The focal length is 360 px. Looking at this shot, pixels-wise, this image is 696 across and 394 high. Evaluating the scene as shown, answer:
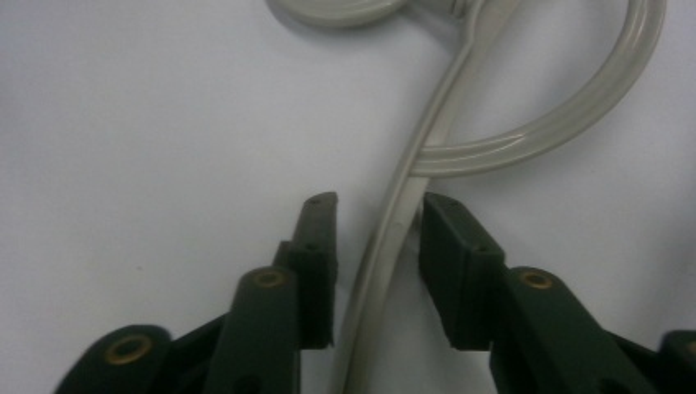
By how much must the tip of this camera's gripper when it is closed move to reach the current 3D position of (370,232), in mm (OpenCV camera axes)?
(-2, 5, 1)

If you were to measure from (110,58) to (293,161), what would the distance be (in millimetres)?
82

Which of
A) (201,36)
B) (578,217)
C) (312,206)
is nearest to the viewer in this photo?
(312,206)

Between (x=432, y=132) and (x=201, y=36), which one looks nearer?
(x=432, y=132)

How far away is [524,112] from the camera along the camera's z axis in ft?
0.393

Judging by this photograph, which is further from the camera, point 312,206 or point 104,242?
point 104,242

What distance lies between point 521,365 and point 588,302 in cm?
6.1

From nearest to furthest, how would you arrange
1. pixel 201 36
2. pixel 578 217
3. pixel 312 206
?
pixel 312 206
pixel 578 217
pixel 201 36

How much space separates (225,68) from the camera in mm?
130

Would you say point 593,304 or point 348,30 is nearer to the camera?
point 593,304

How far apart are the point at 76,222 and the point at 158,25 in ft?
0.257

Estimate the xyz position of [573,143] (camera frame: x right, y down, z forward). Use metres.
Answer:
(0.074, -0.017, 0.116)

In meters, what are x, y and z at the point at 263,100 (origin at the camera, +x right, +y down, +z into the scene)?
(-0.030, -0.034, 0.126)

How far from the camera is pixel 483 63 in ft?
0.409

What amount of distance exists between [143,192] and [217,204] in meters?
0.026

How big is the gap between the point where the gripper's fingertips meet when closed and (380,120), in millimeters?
34

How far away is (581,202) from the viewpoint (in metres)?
0.112

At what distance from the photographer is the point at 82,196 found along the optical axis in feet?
0.397

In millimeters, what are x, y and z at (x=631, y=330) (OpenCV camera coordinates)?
(82, 39, 103)

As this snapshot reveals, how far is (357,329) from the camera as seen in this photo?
0.321ft

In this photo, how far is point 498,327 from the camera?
0.223ft

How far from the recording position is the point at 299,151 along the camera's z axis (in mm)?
121

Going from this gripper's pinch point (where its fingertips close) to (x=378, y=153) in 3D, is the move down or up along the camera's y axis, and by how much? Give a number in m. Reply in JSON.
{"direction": "up", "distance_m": 0.021}

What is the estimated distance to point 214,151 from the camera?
122 mm

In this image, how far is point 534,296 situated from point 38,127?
164mm

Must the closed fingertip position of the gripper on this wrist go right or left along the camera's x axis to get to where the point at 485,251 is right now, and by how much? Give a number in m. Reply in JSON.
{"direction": "right", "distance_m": 0.018}

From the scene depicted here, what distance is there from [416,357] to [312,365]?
0.030m
